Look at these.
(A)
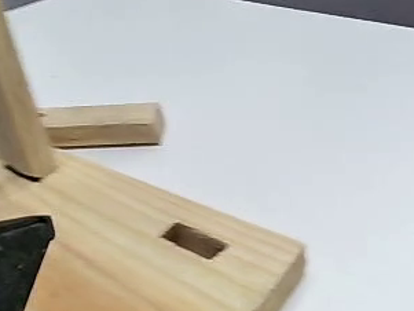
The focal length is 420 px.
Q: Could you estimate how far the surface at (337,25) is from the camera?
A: 46.3 cm
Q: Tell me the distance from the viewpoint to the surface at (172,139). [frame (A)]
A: 32.7 cm
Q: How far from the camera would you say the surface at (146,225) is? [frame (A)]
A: 22.5 cm
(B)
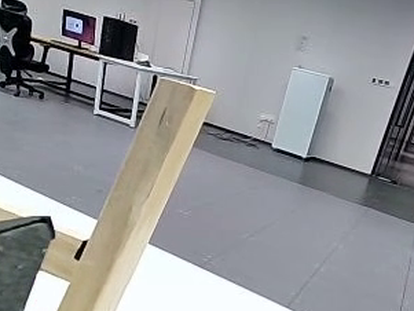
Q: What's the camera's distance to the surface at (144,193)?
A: 20.5 cm
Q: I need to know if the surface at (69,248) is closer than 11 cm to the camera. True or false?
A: False
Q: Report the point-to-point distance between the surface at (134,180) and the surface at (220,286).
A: 30.6 cm
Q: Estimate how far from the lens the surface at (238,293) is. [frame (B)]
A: 46.7 cm
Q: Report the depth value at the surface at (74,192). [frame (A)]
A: 26.0 cm
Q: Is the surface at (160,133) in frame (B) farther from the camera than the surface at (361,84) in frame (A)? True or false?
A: False
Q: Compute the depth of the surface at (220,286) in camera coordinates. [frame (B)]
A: 47.4 cm
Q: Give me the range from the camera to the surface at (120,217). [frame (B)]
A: 20.9 cm
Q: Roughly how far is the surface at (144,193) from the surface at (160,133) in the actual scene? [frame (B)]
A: 3.0 cm
